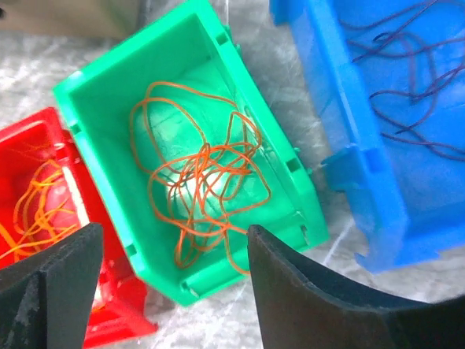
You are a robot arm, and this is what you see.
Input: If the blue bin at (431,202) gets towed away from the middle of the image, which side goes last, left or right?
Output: left
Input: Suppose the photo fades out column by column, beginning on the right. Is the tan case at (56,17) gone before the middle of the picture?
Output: no
